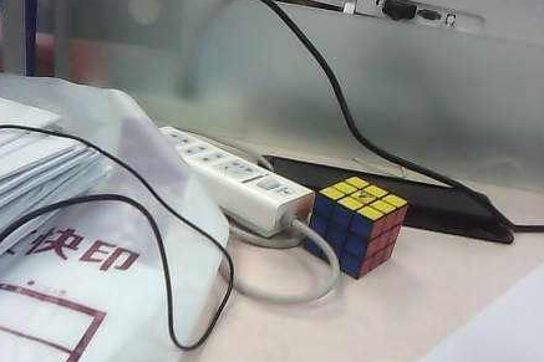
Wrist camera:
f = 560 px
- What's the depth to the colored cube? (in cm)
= 44.7
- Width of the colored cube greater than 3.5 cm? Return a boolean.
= True
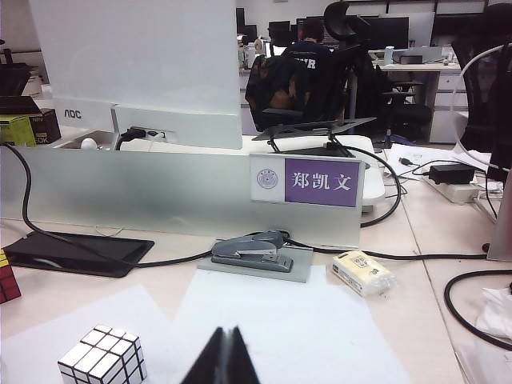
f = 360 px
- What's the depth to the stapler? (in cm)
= 58.5
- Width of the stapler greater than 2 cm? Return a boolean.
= True
